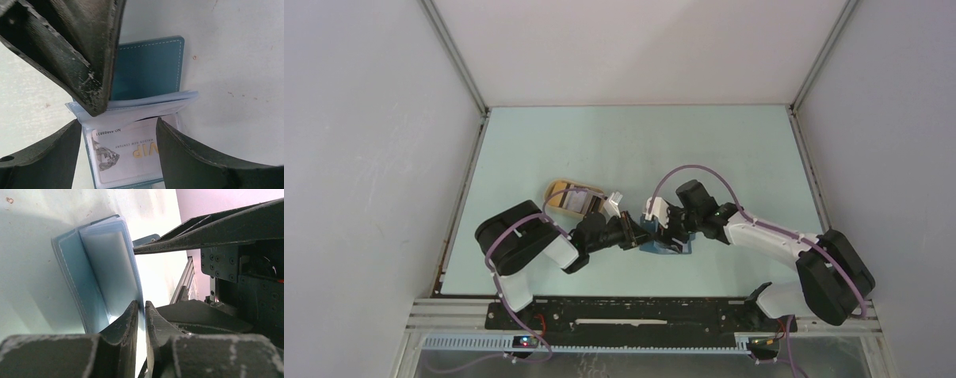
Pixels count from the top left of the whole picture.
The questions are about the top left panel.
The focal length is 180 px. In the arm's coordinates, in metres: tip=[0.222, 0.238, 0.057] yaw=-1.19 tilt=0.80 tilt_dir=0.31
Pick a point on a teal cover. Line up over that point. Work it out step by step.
Teal cover: pixel (147, 68)
Where the gripper would land: (117, 121)
Offset right in the picture ≈ 0.028 m
Offset up in the picture ≈ 0.046 m
Picture right, in the arm's axes = (cos(yaw), sin(yaw)) = (cos(-1.19), sin(-1.19)) = (0.372, -0.928)
Picture up, in the arm's axes = (-sin(yaw), cos(yaw)) = (0.928, 0.372)
Move = offset right * picture right + offset up * picture up = 0.028 * (0.372, -0.928) + 0.046 * (0.928, 0.372) = (0.053, -0.009) m
Target = tip + move = (0.222, 0.238) + (0.053, -0.009) = (0.275, 0.229) m
Distance to move = sqrt(0.053^2 + (-0.009)^2) = 0.054 m
Lined up before moving (within 0.02 m)? 0.054 >= 0.02, so no
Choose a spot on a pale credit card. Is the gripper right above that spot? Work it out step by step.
Pale credit card: pixel (129, 160)
Where the gripper would land: (117, 121)
Offset right in the picture ≈ 0.015 m
Offset up in the picture ≈ -0.047 m
Picture right, in the arm's axes = (cos(yaw), sin(yaw)) = (cos(-1.19), sin(-1.19)) = (0.372, -0.928)
Picture up, in the arm's axes = (-sin(yaw), cos(yaw)) = (0.928, 0.372)
Move = offset right * picture right + offset up * picture up = 0.015 * (0.372, -0.928) + (-0.047) * (0.928, 0.372) = (-0.038, -0.031) m
Target = tip + move = (0.222, 0.238) + (-0.038, -0.031) = (0.184, 0.207) m
Distance to move = sqrt((-0.038)^2 + (-0.031)^2) = 0.049 m
Lined up (within 0.02 m)? 0.049 >= 0.02, so no
